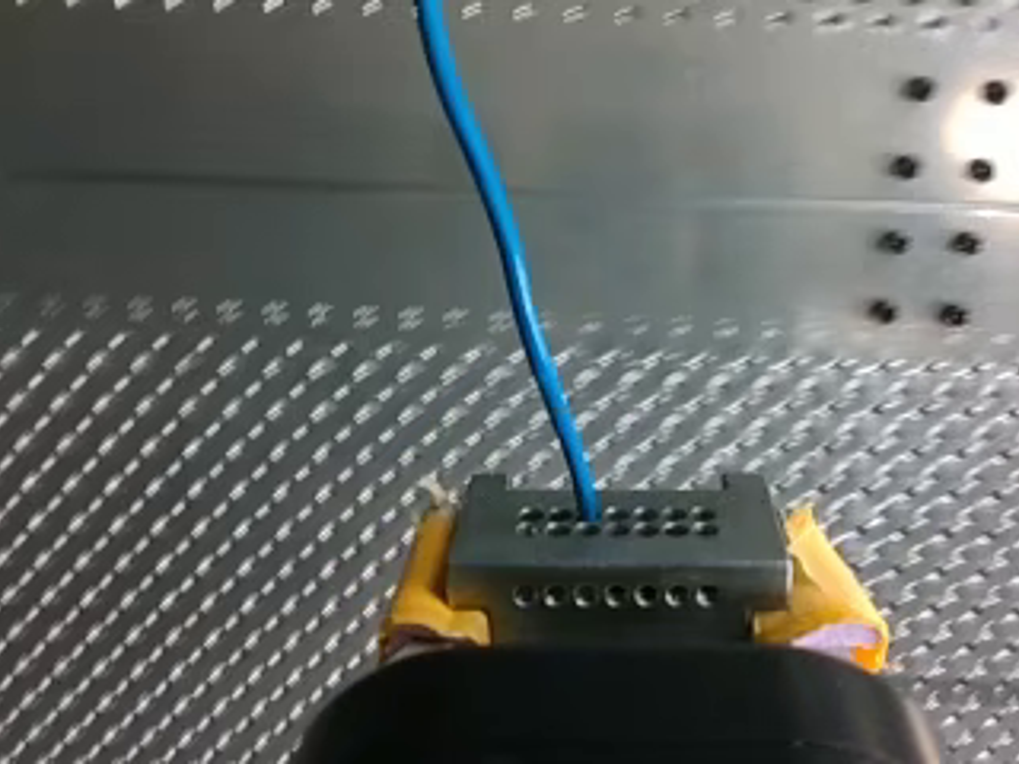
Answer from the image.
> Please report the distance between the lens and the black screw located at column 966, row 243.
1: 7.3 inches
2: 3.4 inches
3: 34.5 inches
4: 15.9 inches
4
